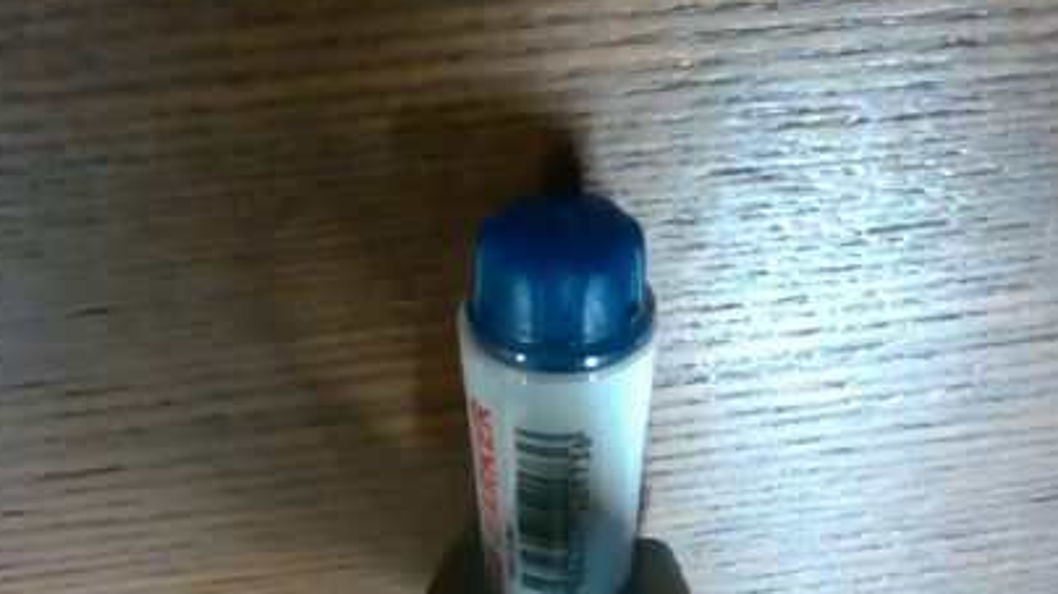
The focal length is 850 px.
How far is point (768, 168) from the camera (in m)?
0.073
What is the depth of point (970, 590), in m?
0.112
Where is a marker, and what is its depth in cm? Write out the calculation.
Location: (556, 440)
Edge pixels: (475, 465), (642, 465)
Size in the image = 642 - 475 = 167 px
Actual size ~ 1.4 cm
Depth = focal length * actual size / size in the image = 850 * 1.4 / 167 = 7.1 cm
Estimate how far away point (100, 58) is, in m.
0.061
